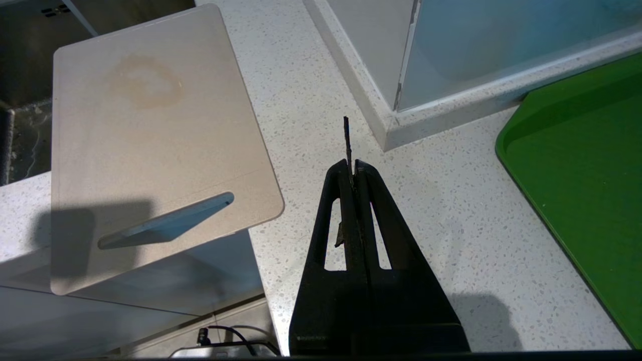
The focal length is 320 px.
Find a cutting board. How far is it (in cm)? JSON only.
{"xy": [150, 151], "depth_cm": 39.1}
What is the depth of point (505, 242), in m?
0.326
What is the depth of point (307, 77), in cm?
43.7
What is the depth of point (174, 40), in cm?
47.7
